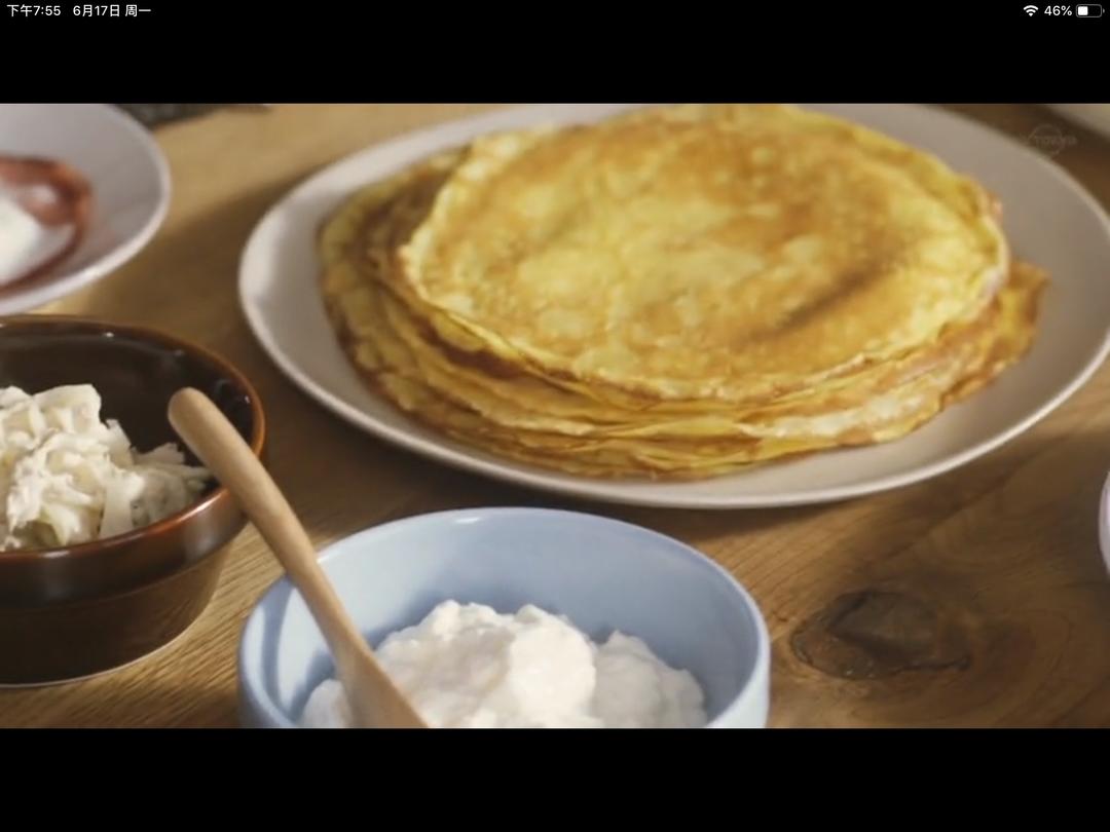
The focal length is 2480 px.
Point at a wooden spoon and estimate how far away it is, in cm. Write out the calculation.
Location: (293, 555)
Edges: (186, 388), (400, 724)
Size in pixels = sqrt((400 - 186)^2 + (724 - 388)^2) = 398 px
Actual size ≈ 9.2 cm
Depth = focal length * actual size / size in pixels = 2480 * 9.2 / 398 = 57.3 cm
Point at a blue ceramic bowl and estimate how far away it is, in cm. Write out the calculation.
Location: (505, 583)
Edges: (261, 601), (749, 601)
Size in pixels = 749 - 261 = 488 px
Actual size ≈ 11.9 cm
Depth = focal length * actual size / size in pixels = 2480 * 11.9 / 488 = 60.5 cm
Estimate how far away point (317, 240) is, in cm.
80.2
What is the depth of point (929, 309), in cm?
71.4
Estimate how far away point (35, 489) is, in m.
0.602
